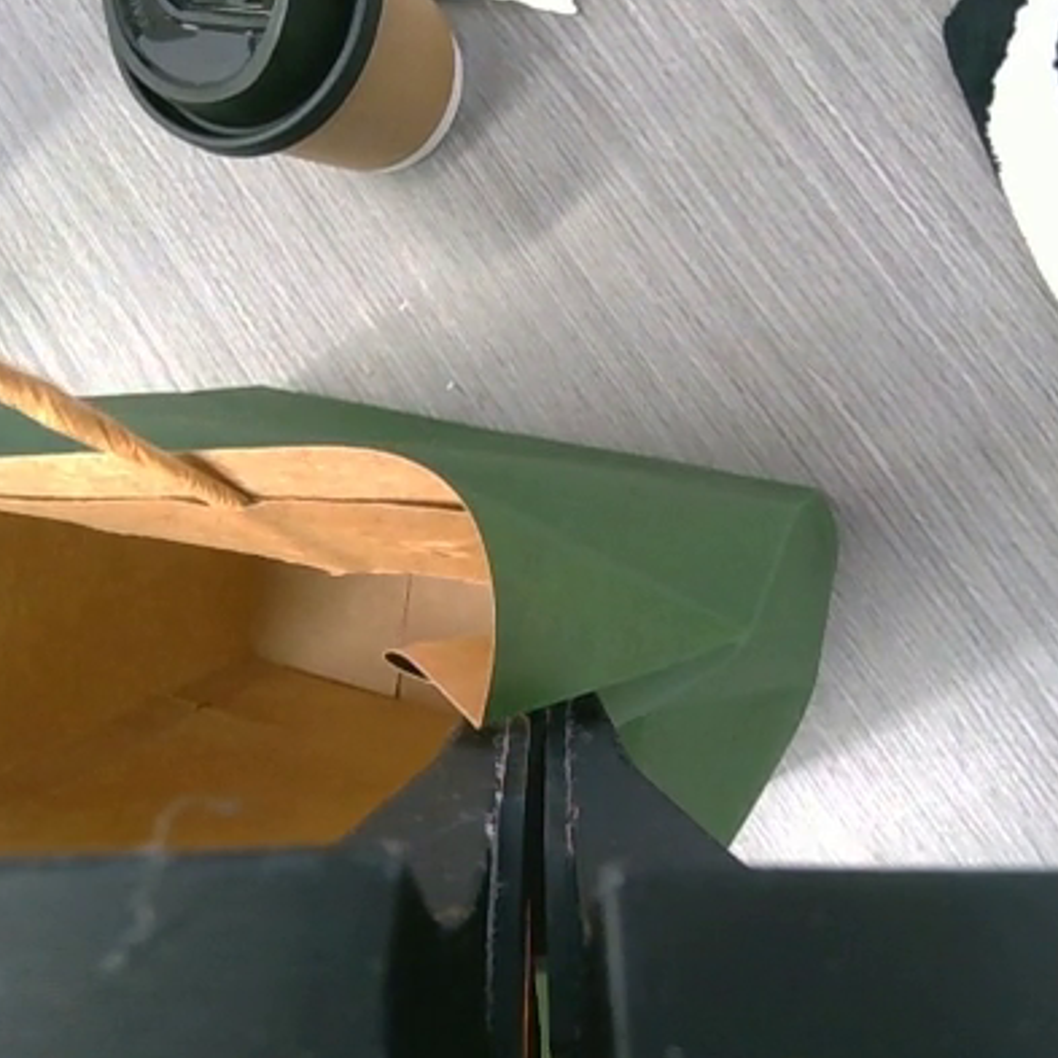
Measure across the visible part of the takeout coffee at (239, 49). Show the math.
Real size ≈ 10.9 cm
Opposite edges: (114, 49), (456, 49)
Apparent size = 456 − 114 = 342 px
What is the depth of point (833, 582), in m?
0.351
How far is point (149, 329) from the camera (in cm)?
42.6
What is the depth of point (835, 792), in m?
0.361
